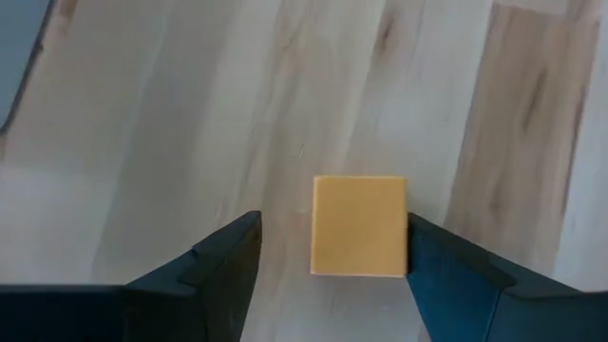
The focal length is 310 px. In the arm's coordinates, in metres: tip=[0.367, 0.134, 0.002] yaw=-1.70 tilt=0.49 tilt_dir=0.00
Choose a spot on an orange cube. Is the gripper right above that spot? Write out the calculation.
Orange cube: pixel (359, 226)
Spot straight below the gripper: (334, 227)
Error right in the picture ≈ 0.007 m
Error up in the picture ≈ 0.001 m
Picture right, in the arm's axes = (cos(yaw), sin(yaw)) = (cos(-1.70), sin(-1.70)) = (-0.129, -0.992)
Picture up, in the arm's axes = (-sin(yaw), cos(yaw)) = (0.992, -0.129)
Move = error right × picture right + error up × picture up = 0.007 × (-0.129, -0.992) + 0.001 × (0.992, -0.129) = (0.000, -0.007) m
Target = tip + move = (0.367, 0.134) + (0.000, -0.007) = (0.367, 0.127) m
Distance to move = √(0.000² + (-0.007)²) = 0.007 m
Lined up (within 0.02 m)? 0.007 < 0.02, so yes
